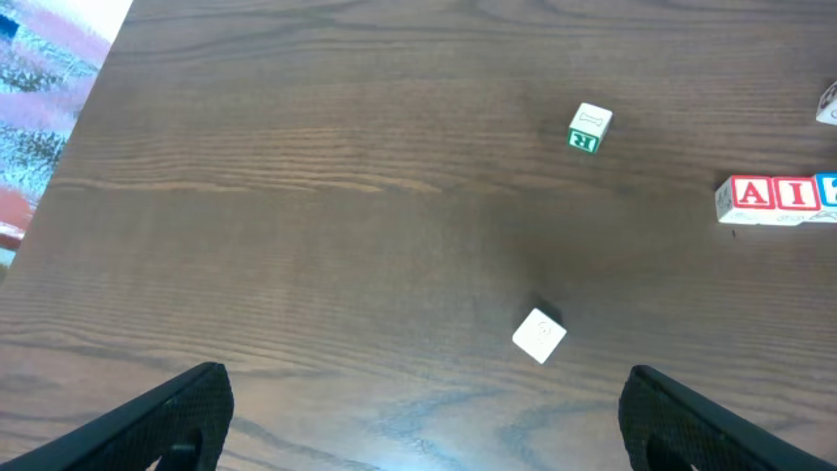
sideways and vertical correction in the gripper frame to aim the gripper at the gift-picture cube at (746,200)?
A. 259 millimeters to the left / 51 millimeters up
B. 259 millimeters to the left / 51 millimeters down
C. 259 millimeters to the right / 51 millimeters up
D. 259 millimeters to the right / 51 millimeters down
D.
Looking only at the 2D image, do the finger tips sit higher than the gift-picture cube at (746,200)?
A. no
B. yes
A.
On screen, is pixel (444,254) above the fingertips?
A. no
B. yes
B.
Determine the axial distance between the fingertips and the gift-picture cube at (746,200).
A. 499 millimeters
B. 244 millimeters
B.
